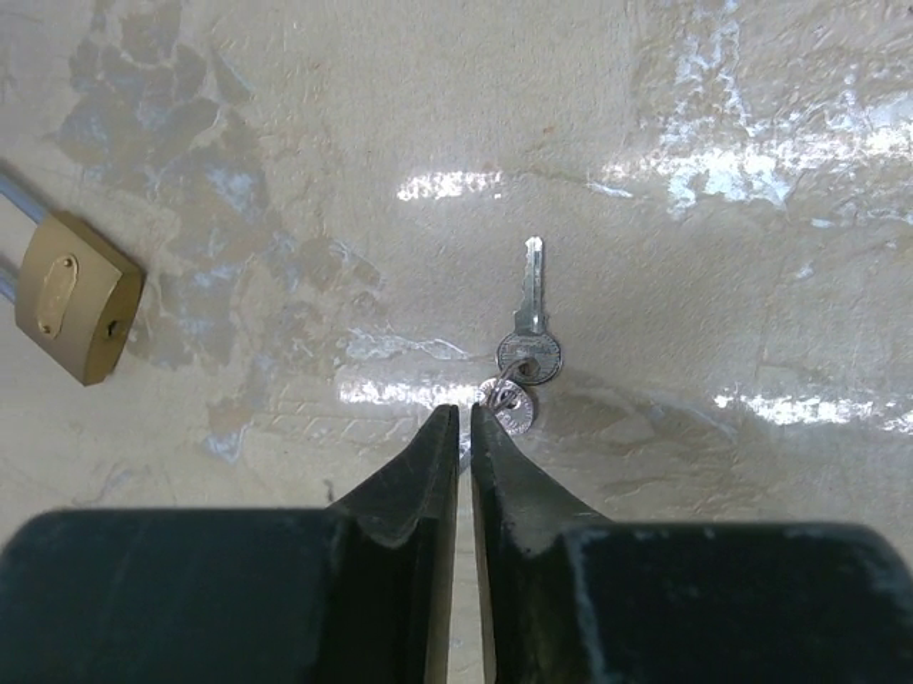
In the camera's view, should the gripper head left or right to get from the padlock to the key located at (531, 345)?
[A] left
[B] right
[B] right
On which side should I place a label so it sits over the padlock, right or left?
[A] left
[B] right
[A] left
